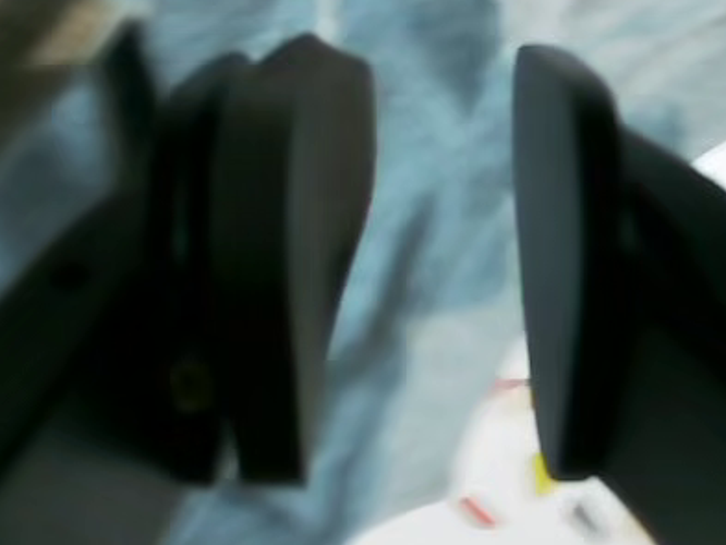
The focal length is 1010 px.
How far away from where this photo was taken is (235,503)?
216mm

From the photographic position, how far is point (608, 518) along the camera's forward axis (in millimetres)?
258

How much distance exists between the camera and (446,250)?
0.21 meters

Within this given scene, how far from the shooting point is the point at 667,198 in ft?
0.28

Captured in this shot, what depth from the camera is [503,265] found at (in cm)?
21.6

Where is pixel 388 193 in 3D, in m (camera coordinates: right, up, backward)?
(0.005, 0.016, -0.199)

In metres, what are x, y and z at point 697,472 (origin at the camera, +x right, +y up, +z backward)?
(0.025, -0.015, -0.078)

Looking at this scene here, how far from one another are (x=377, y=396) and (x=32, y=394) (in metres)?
0.15

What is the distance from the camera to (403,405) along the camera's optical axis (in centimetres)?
22.6

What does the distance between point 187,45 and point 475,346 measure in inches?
3.67

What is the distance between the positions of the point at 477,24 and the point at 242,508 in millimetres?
110

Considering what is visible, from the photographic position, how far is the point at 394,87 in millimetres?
194

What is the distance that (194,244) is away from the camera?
8.6 centimetres

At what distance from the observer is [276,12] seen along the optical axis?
181 mm

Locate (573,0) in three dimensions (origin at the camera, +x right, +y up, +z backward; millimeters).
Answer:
(44, 56, -202)
